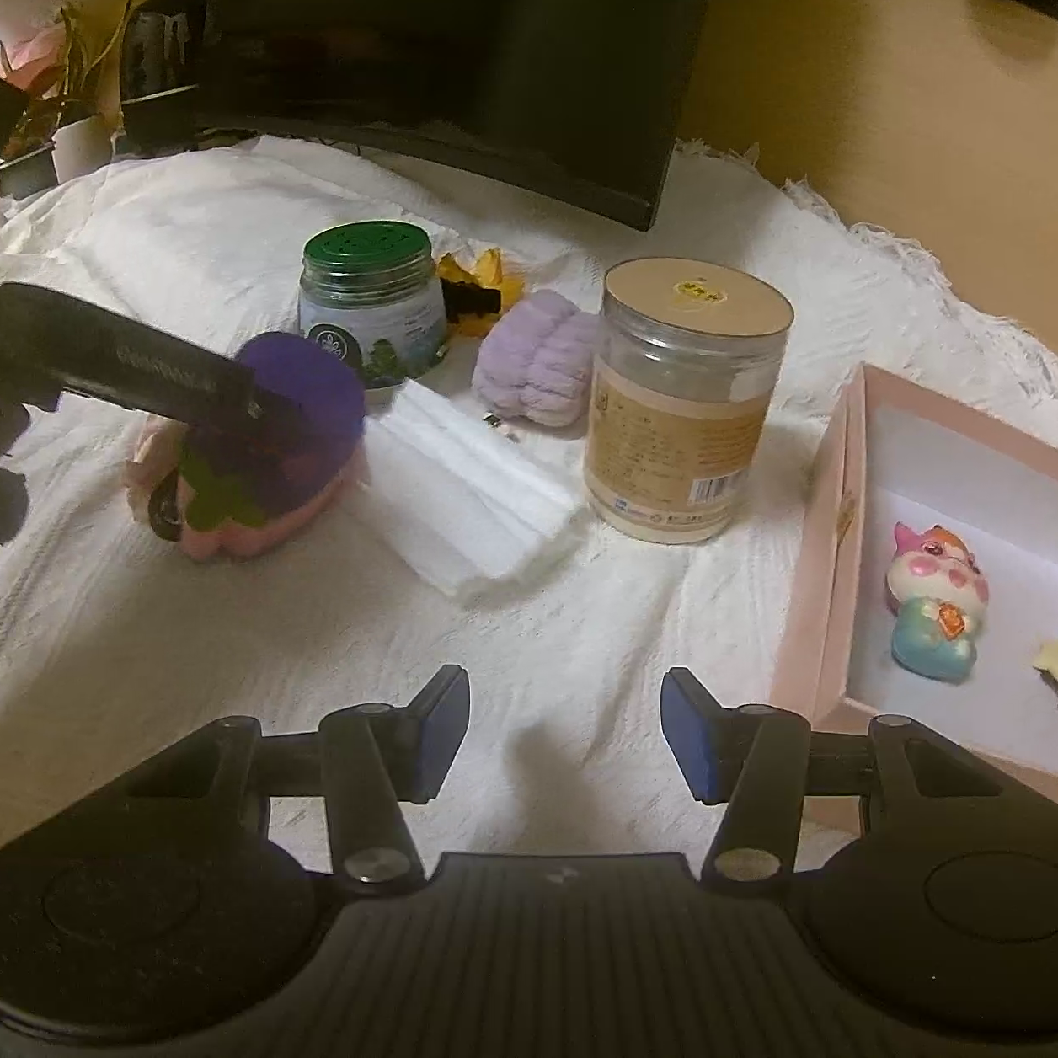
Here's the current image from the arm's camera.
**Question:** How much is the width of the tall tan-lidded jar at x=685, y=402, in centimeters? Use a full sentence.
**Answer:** The span of the tall tan-lidded jar at x=685, y=402 from edge to edge is 7.0 cm.

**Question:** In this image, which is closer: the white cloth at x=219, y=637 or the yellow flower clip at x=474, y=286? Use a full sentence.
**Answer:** Out of the white cloth at x=219, y=637 and the yellow flower clip at x=474, y=286, closest to the camera is the white cloth.

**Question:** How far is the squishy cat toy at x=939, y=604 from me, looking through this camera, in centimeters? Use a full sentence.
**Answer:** The squishy cat toy at x=939, y=604 appears at a camera distance of 22.0 cm.

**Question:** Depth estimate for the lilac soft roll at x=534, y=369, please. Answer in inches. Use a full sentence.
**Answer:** The lilac soft roll at x=534, y=369 is at a depth of 11.4 in.

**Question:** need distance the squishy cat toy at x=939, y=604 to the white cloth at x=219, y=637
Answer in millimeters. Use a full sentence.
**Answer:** The white cloth at x=219, y=637 lies at a distance from the squishy cat toy at x=939, y=604 of about 286 mm.

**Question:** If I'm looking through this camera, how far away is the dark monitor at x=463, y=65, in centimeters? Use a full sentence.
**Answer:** Relative to the camera, the dark monitor at x=463, y=65 sits at a depth of 33.3 cm.

